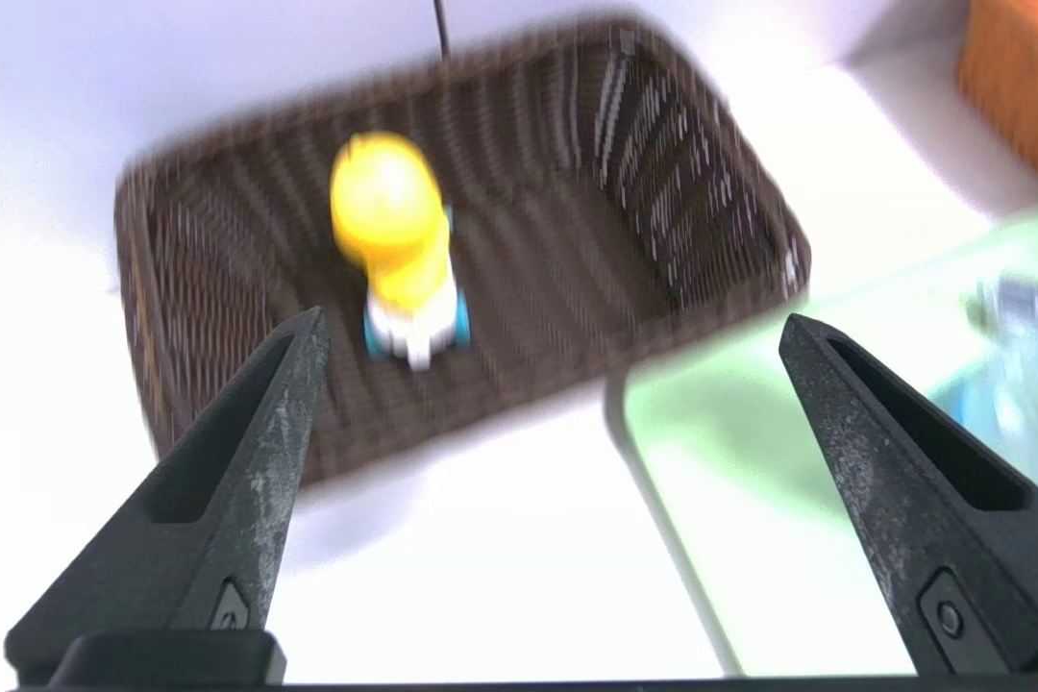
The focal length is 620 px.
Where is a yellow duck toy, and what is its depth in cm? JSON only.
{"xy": [390, 212], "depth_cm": 27.1}
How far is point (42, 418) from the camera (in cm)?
37.2
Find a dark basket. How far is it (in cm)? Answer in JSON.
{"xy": [630, 243], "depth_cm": 38.6}
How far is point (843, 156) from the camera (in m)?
0.421
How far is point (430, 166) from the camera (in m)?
0.376
